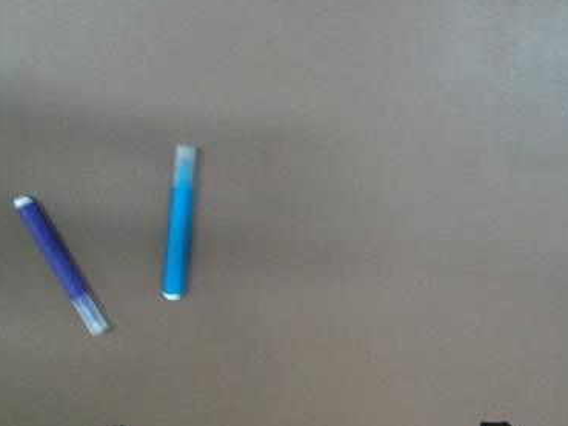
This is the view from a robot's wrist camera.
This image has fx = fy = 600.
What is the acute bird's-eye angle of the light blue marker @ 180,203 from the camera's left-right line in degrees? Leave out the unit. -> 83
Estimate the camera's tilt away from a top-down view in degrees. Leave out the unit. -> 15
